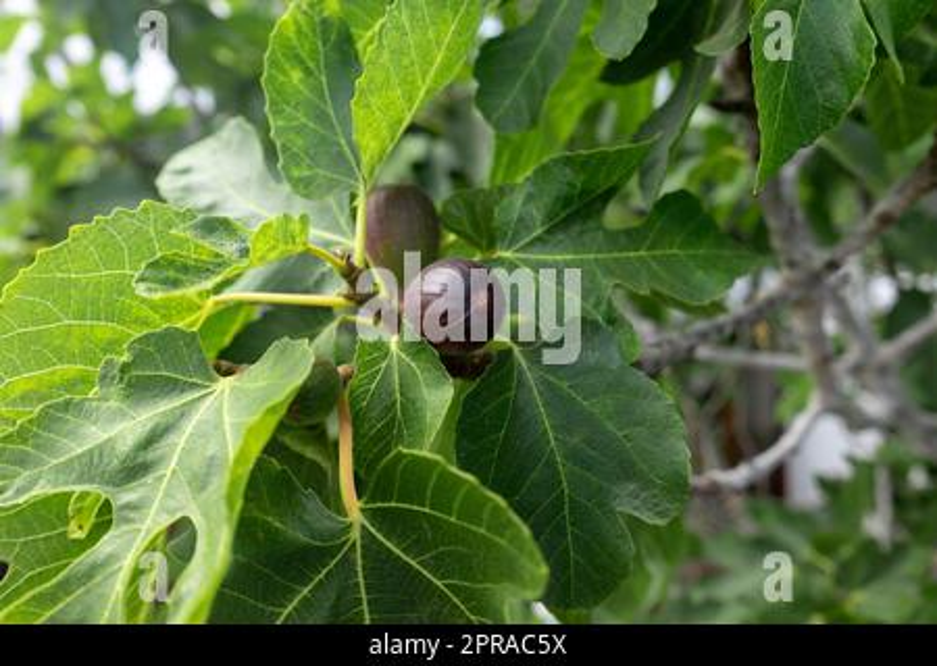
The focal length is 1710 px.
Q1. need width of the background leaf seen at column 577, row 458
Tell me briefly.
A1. Looks like 0.102m.

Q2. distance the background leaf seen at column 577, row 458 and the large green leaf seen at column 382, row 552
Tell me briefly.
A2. Around 0.095m.

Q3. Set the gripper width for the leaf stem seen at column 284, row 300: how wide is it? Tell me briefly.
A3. Close to 0.004m.

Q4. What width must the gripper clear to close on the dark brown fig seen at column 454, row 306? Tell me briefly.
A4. Something like 0.040m.

